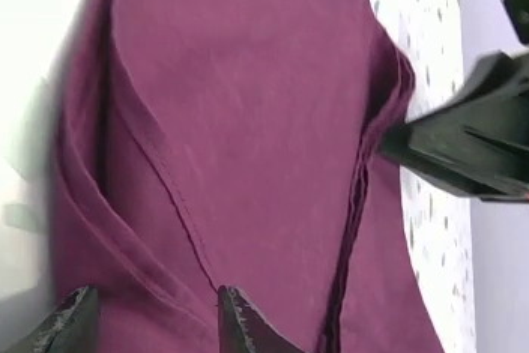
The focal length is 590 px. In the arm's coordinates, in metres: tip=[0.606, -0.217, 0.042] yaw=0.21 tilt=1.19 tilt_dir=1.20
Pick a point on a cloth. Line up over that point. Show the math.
Cloth: at (236, 83)
Spot straight below the gripper: (126, 290)
Offset right in the image ≈ 0.076 m
Offset up in the image ≈ 0.072 m
Image right, in the arm's axes = (cos(yaw), sin(yaw)) = (cos(0.21), sin(0.21)) = (0.978, 0.208)
Image up, in the arm's axes = (-sin(yaw), cos(yaw)) = (-0.208, 0.978)
Move = offset right * image right + offset up * image up = 0.076 * (0.978, 0.208) + 0.072 * (-0.208, 0.978) = (0.059, 0.086) m
Target = tip + move = (0.606, -0.217) + (0.059, 0.086) = (0.665, -0.131) m
Length of the move = sqrt(0.059^2 + 0.086^2) = 0.104 m
Lined up already (within 0.02 m)? 0.104 >= 0.02, so no
